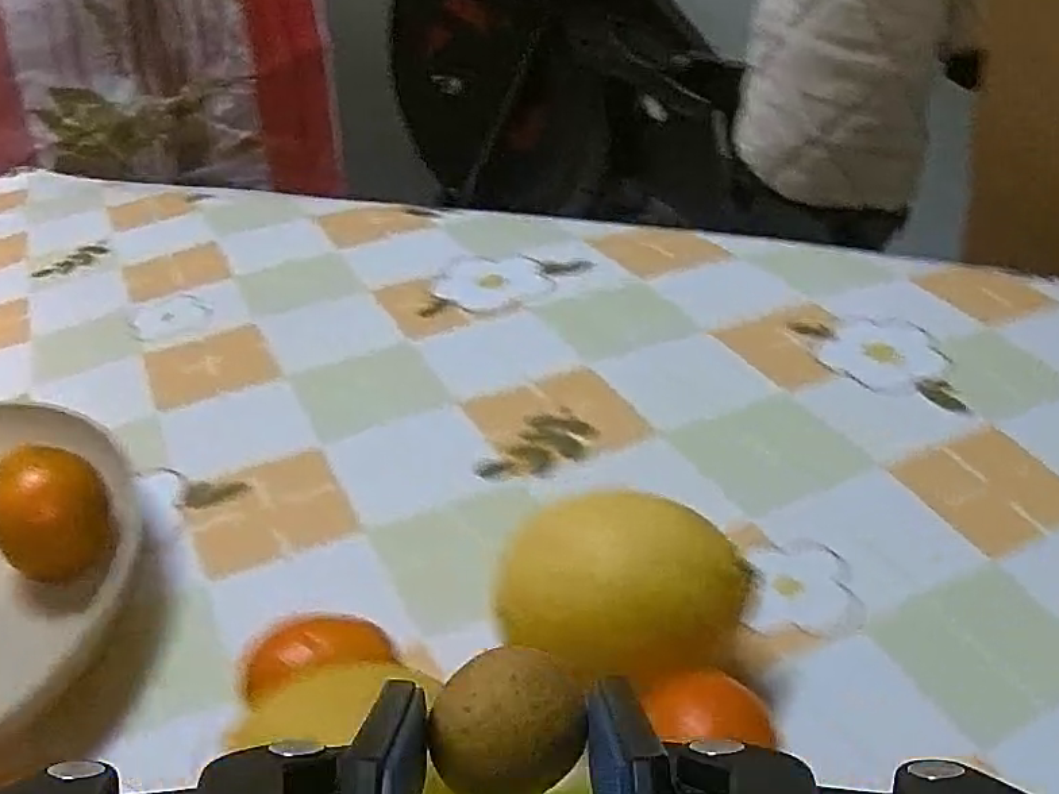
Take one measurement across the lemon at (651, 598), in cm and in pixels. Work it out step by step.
True span ≈ 6.0 cm
Endpoints: (507, 544), (736, 630)
Apparent span = sqrt((736 - 507)^2 + (630 - 544)^2) = 245 px
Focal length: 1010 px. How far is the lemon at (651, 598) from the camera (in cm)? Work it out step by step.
Depth = focal length * true span / apparent span = 1010 * 6.0 / 245 = 24.7 cm
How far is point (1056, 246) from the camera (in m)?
0.551
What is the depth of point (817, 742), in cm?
24.9
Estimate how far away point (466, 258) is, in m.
0.488
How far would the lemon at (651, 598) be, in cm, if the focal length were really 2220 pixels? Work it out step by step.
Depth = focal length * true span / apparent span = 2220 * 6.0 / 245 = 54.4 cm
